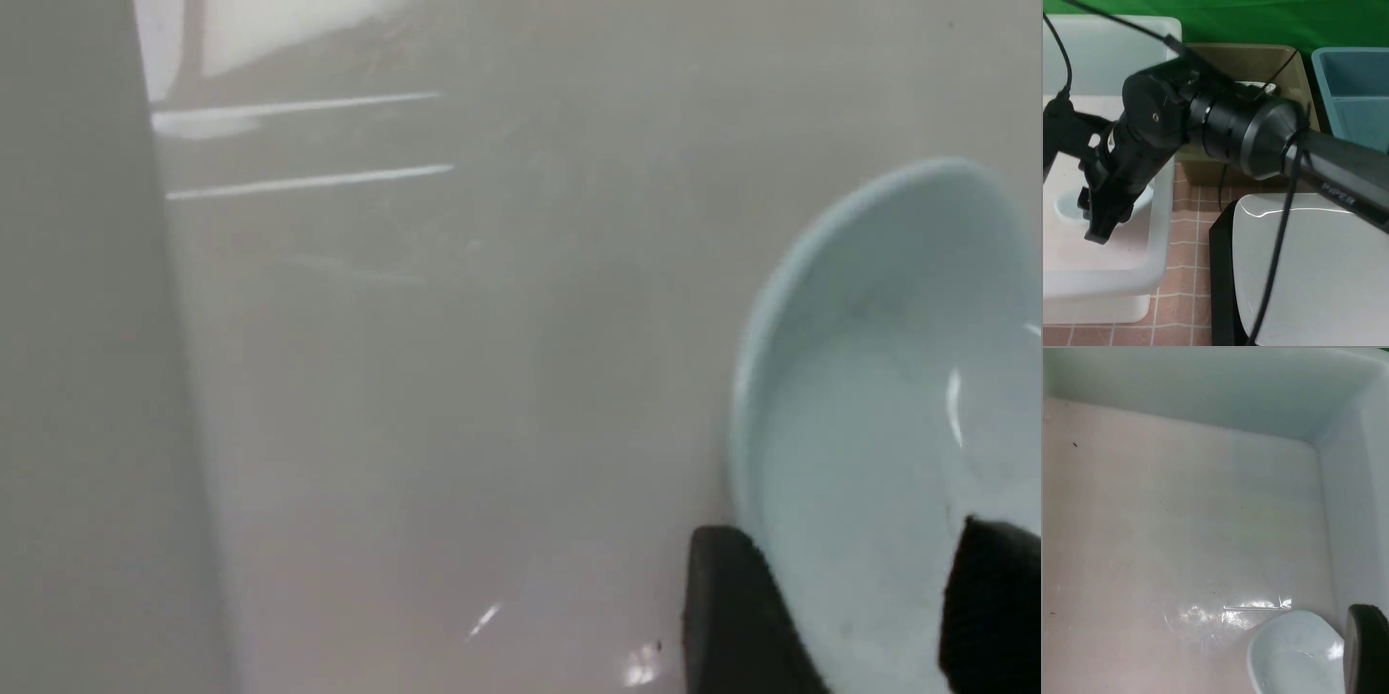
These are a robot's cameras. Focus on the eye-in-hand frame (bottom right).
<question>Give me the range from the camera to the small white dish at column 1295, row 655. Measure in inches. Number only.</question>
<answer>17.6</answer>
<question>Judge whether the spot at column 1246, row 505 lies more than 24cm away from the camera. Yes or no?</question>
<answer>yes</answer>
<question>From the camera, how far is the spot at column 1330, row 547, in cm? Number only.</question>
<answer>50.9</answer>
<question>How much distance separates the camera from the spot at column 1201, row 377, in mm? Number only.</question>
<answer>454</answer>
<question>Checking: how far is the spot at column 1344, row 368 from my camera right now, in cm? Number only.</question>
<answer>44.1</answer>
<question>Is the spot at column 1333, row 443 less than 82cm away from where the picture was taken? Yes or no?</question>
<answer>yes</answer>
